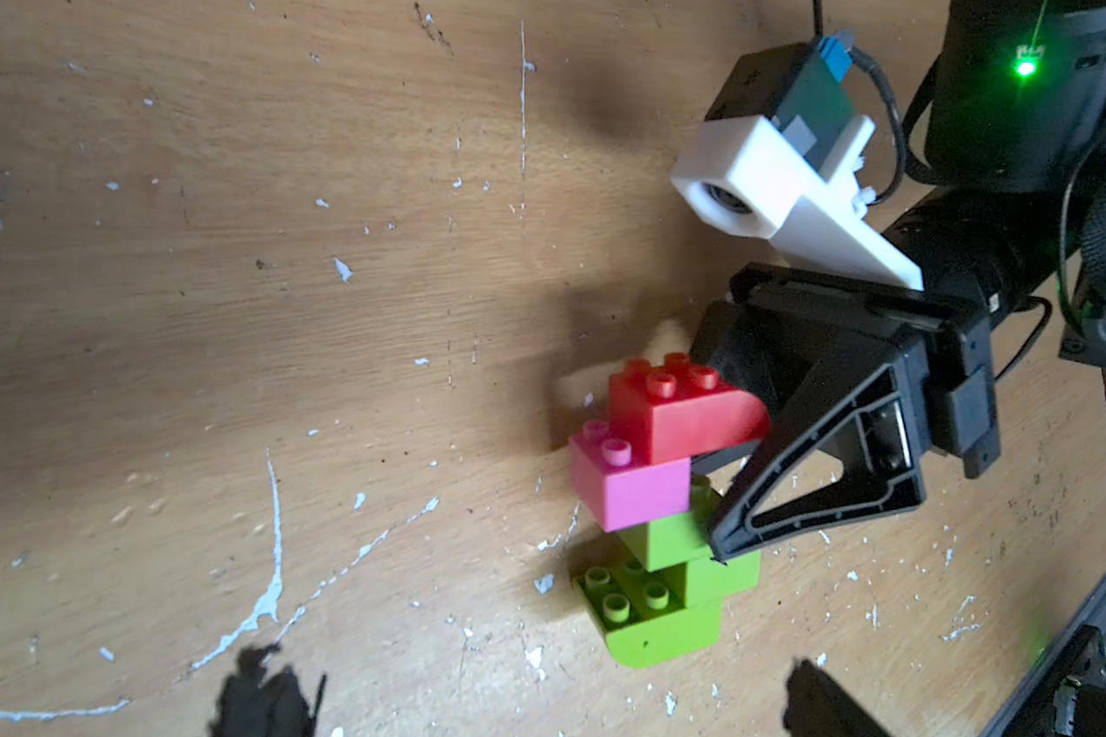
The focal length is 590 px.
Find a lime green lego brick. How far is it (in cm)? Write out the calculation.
Location: (664, 542)
Edges: (640, 561), (714, 510)
Size in pixels = √((714 - 640)² + (561 - 510)²) = 90 px
True size ≈ 3.3 cm
Distance from the camera = focal length · true size / size in pixels = 590 · 3.3 / 90 = 21.6 cm
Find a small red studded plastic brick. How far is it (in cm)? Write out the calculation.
Location: (676, 411)
Edges: (611, 419), (742, 390)
Size in pixels = √((742 - 611)² + (419 - 390)²) = 134 px
True size ≈ 4.7 cm
Distance from the camera = focal length · true size / size in pixels = 590 · 4.7 / 134 = 20.7 cm
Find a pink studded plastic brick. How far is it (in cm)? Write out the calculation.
Location: (629, 491)
Edges: (571, 475), (689, 475)
Size in pixels = 689 - 571 = 118 px
True size ≈ 4.1 cm
Distance from the camera = focal length · true size / size in pixels = 590 · 4.1 / 118 = 20.5 cm
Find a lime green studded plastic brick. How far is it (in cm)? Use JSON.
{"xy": [647, 626], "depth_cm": 21.7}
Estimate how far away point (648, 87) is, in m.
0.28
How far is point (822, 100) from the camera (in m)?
0.19
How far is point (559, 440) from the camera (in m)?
0.24
